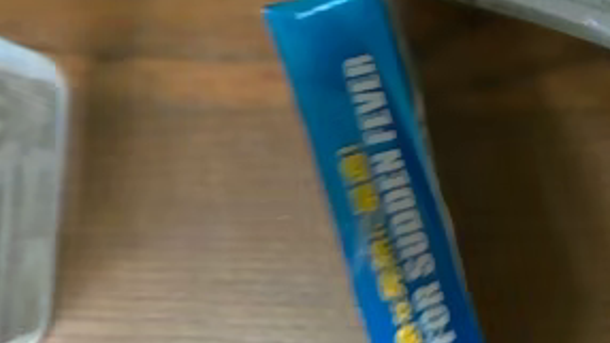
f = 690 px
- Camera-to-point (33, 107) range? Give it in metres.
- 0.235 m
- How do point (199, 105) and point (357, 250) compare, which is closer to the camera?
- point (357, 250)
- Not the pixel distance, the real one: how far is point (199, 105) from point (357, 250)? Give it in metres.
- 0.134 m
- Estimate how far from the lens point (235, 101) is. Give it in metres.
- 0.250 m
